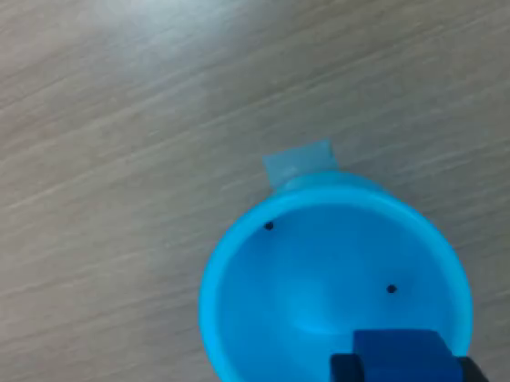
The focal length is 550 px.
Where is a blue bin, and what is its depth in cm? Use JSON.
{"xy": [219, 290], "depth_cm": 20.9}
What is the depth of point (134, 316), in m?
0.291
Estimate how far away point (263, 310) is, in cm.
26.1
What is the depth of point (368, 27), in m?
0.249
